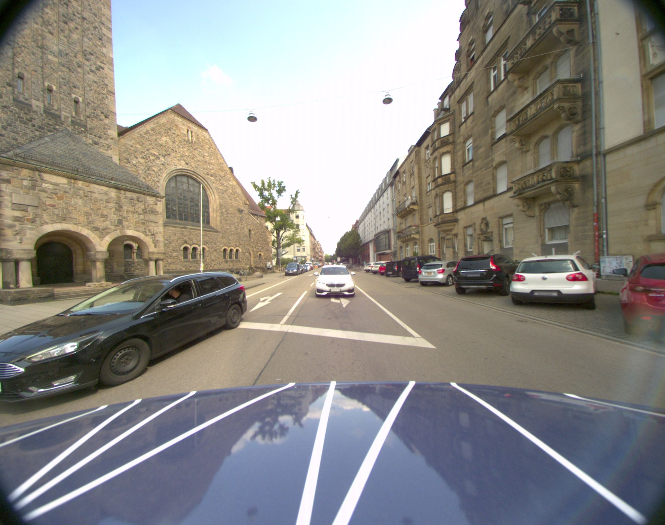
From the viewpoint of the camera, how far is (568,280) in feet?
19.9

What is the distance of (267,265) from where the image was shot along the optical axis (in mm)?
39171

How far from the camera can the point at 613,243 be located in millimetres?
9602

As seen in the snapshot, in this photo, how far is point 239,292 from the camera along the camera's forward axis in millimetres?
6403

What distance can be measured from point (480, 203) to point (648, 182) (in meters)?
9.43

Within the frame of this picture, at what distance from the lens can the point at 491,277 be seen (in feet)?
28.6

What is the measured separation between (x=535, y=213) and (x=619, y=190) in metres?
3.78

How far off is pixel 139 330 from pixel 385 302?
7848mm

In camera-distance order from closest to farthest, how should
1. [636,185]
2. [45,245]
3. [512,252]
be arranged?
[636,185] < [512,252] < [45,245]

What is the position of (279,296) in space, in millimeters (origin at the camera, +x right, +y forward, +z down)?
(-2847, 12190, 1649)

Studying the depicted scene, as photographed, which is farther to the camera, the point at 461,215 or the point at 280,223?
the point at 280,223

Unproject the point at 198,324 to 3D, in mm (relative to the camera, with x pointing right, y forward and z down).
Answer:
(-2707, 4669, 1179)

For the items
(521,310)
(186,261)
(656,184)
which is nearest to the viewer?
(521,310)

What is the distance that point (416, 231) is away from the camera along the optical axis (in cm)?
3040

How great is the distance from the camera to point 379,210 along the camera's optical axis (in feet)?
179

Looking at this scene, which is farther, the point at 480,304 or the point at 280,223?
the point at 280,223

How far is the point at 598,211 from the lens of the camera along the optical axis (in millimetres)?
10044

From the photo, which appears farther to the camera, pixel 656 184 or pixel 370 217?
pixel 370 217

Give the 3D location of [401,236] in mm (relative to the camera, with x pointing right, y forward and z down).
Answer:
(9937, 34237, -4108)

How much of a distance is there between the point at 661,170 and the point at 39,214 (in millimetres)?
26387

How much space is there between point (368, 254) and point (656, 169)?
6401 centimetres

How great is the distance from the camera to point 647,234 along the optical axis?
8.53m

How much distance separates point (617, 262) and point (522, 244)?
504cm
